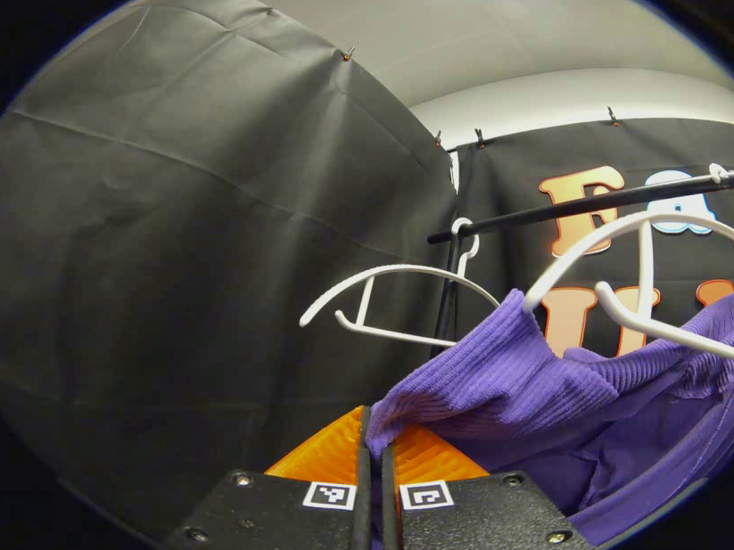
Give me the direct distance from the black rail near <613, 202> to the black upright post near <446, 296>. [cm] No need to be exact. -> 25 cm
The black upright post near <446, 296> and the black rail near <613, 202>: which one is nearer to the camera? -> The black rail
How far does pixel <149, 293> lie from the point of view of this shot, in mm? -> 295 mm
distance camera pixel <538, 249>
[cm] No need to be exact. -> 72 cm
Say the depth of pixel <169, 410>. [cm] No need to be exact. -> 29 cm
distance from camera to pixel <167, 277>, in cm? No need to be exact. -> 32 cm
